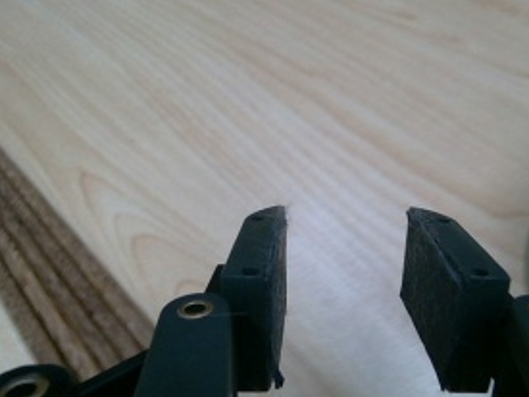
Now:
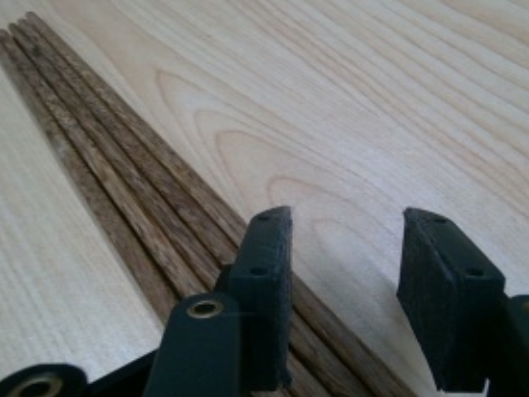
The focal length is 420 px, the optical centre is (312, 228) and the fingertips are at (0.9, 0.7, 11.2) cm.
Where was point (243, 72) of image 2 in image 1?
[161, 177]
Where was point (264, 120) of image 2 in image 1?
[176, 225]
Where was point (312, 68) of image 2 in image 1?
[222, 176]
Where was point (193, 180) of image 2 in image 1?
[108, 285]
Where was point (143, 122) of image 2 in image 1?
[64, 226]
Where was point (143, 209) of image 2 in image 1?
[60, 314]
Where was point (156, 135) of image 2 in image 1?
[76, 240]
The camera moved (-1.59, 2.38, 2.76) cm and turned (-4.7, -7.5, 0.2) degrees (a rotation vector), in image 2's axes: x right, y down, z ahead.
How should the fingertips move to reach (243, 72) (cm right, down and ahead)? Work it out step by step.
Match in image 1: (161, 177)
Lens distortion: small
Corrected for the turn = (161, 177) rotated by (4.7, 7.5, -0.2) degrees = (219, 145)
Disparity in y = 145 − 72 = 73 px
Pixels from centre = 145 − 228 = -83 px
Depth = (focal length × move down − pixels from centre × move ahead) ÷ disparity = (420 × 2.38 − (-83) × 2.76) ÷ 73 = (999.6 − (-229.08)) ÷ 73 = 1228.68 ÷ 73 = 16.8 cm
Right of the camera = (x − centre x) × depth ÷ focal length = (243 − 312) × 16.8 ÷ 420 = -2.8 cm
Down from the camera = (y − centre y) × depth ÷ focal length = (72 − 228) × 16.8 ÷ 420 = -6.2 cm
Offset = (right, down, depth) − fingertips = (-2.8, -6.2, 16.8) − (0.9, 0.7, 11.2) = (-3.7, -6.9, 5.6) cm
Between the fingers? no
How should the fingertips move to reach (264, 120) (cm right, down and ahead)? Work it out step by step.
Match in image 1: (176, 225)
Lens distortion: small
Corrected for the turn = (176, 225) rotated by (4.7, 7.5, -0.2) degrees = (234, 191)
Disparity in y = 191 − 120 = 71 px
Pixels from centre = 191 − 228 = -37 px
Depth = (focal length × move down − pixels from centre × move ahead) ÷ disparity = (420 × 2.38 − (-37) × 2.76) ÷ 71 = (999.6 − (-102.12)) ÷ 71 = 1101.72 ÷ 71 = 15.5 cm
Right of the camera = (x − centre x) × depth ÷ focal length = (264 − 312) × 15.5 ÷ 420 = -1.8 cm
Down from the camera = (y − centre y) × depth ÷ focal length = (120 − 228) × 15.5 ÷ 420 = -4.0 cm
Offset = (right, down, depth) − fingertips = (-1.8, -4.0, 15.5) − (0.9, 0.7, 11.2) = (-2.7, -4.7, 4.3) cm
Between the fingers? no
